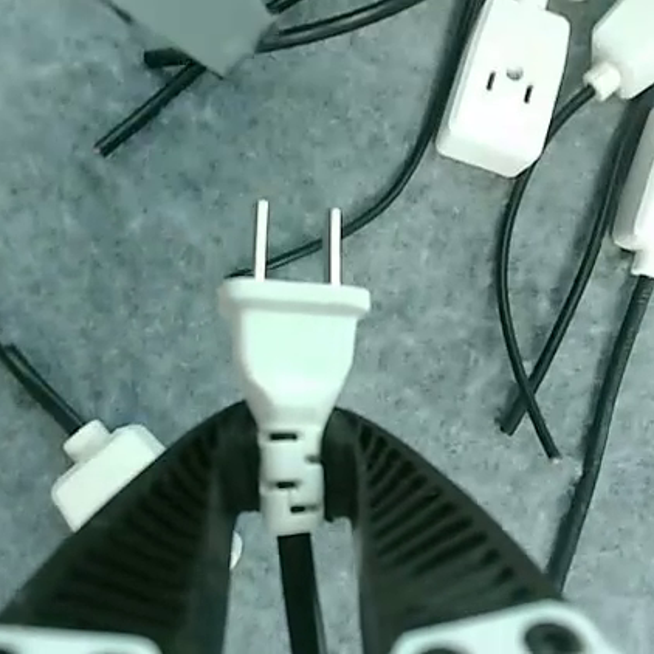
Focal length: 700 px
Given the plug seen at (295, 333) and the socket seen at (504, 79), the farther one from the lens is the socket.
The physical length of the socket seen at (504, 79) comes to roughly 2 inches.
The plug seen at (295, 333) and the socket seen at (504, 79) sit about 5 inches from each other.
